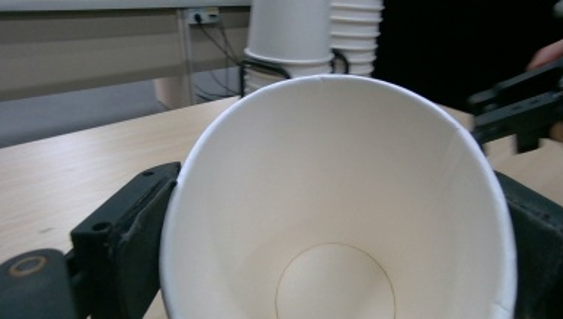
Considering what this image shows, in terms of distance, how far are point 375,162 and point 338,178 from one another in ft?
0.06

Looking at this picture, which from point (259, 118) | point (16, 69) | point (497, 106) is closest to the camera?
point (259, 118)

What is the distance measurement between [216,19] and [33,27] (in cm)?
84.0

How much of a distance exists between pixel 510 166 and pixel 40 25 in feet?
5.74

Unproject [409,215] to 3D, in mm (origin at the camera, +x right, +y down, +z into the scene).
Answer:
(44, 19, 108)

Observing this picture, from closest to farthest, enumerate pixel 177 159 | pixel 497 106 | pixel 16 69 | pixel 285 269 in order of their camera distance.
pixel 285 269
pixel 497 106
pixel 177 159
pixel 16 69

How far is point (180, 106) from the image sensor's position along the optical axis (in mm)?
1967

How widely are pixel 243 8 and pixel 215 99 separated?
589 mm

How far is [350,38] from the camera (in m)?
0.35

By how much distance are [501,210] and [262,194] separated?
0.07m

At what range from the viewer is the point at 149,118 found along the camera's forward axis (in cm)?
49.7

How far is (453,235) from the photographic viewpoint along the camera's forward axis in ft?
0.28

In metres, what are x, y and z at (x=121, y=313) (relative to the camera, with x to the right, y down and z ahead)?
(-0.032, 0.031, 0.065)

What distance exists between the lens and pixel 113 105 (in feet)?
6.86

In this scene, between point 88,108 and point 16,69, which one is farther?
point 88,108

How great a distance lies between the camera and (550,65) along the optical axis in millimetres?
203

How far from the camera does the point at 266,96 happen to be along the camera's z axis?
0.317 ft

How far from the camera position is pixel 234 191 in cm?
10.0

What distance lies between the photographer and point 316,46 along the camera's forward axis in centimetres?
29.2

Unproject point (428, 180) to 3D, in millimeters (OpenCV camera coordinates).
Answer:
(44, 6, 95)

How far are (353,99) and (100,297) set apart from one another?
0.08 metres

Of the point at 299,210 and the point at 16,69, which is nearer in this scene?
the point at 299,210

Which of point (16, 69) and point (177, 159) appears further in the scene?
point (16, 69)
